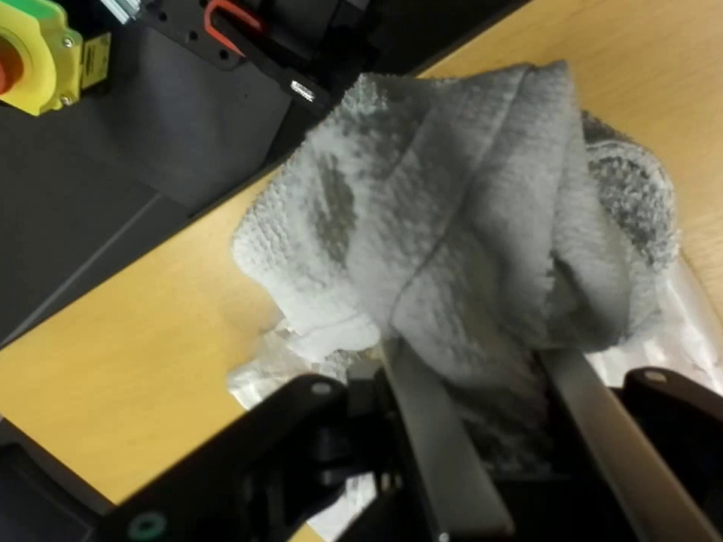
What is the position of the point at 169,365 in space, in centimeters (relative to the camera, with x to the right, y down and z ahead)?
(-20.5, 10.1, 57.9)

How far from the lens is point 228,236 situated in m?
0.459

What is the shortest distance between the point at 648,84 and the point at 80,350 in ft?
1.908

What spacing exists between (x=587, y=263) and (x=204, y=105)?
0.378m

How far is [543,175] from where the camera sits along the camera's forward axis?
12.2 centimetres

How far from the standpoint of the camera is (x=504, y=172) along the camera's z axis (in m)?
0.122

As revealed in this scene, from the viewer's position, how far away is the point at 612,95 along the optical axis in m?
0.337

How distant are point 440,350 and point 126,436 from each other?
0.679 metres

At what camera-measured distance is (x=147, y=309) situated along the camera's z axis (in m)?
0.533

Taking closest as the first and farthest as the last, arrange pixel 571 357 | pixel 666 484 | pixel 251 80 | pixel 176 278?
pixel 666 484 → pixel 571 357 → pixel 251 80 → pixel 176 278

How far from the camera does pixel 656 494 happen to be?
0.081 metres

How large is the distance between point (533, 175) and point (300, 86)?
0.277m

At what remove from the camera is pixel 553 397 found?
0.110m

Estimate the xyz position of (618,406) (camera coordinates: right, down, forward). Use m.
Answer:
(0.047, 0.025, 0.103)

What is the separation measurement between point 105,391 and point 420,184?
620mm

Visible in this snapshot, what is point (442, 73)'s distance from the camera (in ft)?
1.143

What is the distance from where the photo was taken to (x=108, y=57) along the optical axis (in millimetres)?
427

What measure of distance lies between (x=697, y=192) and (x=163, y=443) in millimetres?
613

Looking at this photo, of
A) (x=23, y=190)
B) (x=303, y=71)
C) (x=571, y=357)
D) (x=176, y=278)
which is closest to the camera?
(x=571, y=357)

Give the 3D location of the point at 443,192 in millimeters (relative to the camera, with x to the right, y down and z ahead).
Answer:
(18, -17, 123)

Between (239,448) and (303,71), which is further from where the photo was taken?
(303,71)

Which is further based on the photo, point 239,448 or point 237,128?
point 237,128

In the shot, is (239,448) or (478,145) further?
(478,145)
